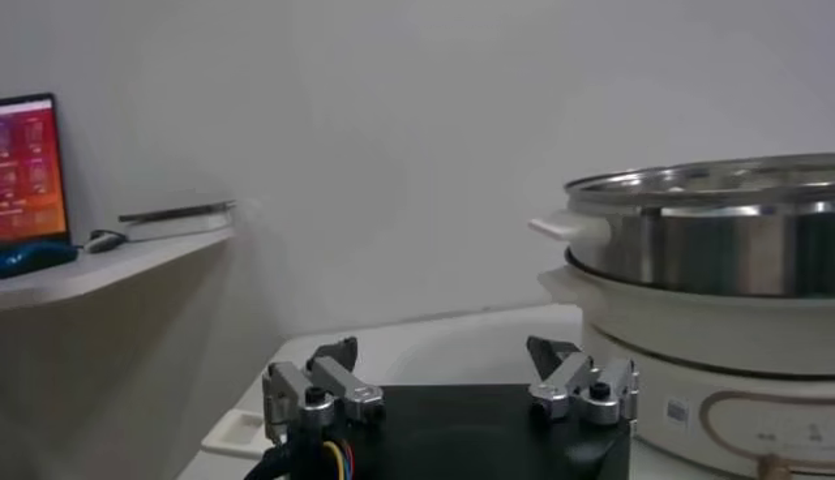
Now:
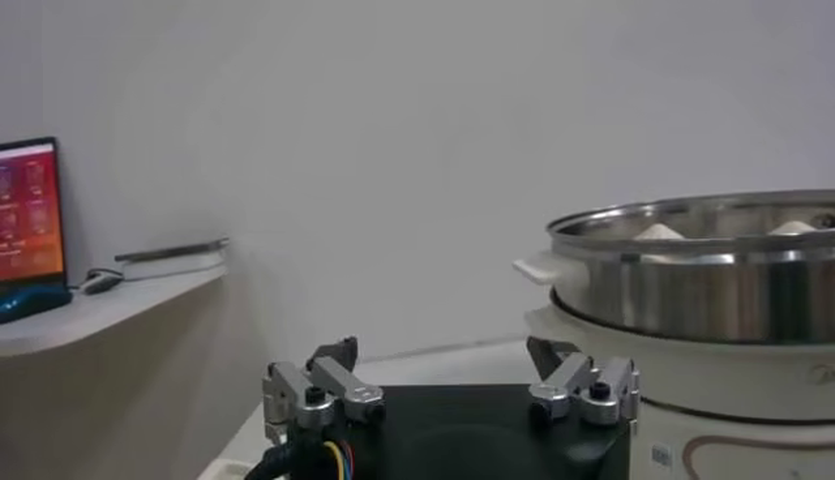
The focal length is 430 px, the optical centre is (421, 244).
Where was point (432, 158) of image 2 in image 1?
[441, 121]
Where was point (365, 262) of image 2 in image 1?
[372, 227]
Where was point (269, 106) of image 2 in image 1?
[274, 64]
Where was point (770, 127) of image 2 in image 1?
[790, 94]
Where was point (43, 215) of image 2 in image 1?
[44, 174]
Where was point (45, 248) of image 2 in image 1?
[46, 207]
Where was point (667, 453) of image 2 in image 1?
[683, 408]
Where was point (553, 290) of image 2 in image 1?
[568, 251]
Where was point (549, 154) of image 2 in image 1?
[561, 119]
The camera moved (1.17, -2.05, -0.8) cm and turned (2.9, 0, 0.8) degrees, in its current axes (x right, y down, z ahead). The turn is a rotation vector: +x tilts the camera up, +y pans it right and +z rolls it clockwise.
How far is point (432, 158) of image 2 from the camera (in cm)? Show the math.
In image 1: (441, 121)
Lens distortion: small
Without the rotation = (441, 121) rotated by (-2.9, 0, -0.8) degrees = (439, 144)
Parallax in y = 144 - 158 = -14 px
Pixels from centre = 144 - 244 = -100 px
Depth = (focal length · move down - pixels from centre · move ahead) / parallax = (430 · (-2.05) - (-100) · (-0.8)) / (-14) = (-881.5 - 80) / (-14) = -961.5 / (-14) = 68.7 cm
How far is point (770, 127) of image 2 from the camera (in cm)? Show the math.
In image 1: (790, 94)
Lens distortion: small
Without the rotation = (790, 94) rotated by (-2.9, 0, -0.8) degrees = (782, 113)
Parallax in y = 113 - 127 = -14 px
Pixels from centre = 113 - 244 = -131 px
Depth = (focal length · move down - pixels from centre · move ahead) / parallax = (430 · (-2.05) - (-131) · (-0.8)) / (-14) = (-881.5 - 104.8) / (-14) = -986.3 / (-14) = 70.5 cm
